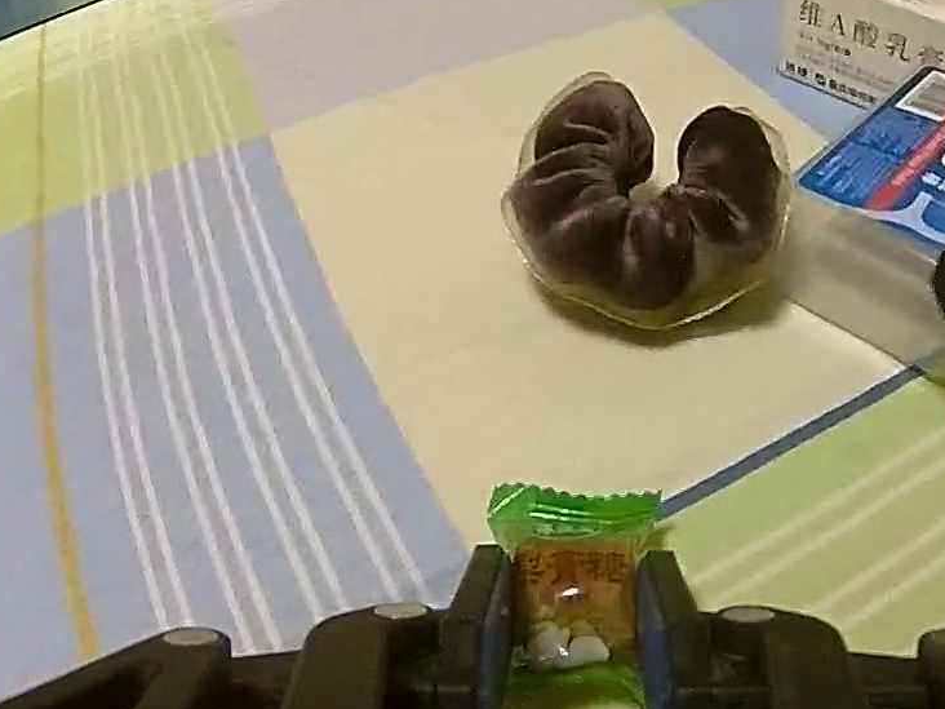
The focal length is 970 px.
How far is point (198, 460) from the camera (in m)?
0.20
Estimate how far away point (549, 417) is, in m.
0.20
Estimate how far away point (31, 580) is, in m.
0.17
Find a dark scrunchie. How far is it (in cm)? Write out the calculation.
Pixel: (671, 248)
Opposite edges: (523, 171), (779, 233)
Span in pixels = sqrt((779 - 523)^2 + (233 - 171)^2) = 263 px
Real span: about 5.7 cm
Depth = focal length * real span / span in pixels = 970 * 5.7 / 263 = 21.0 cm
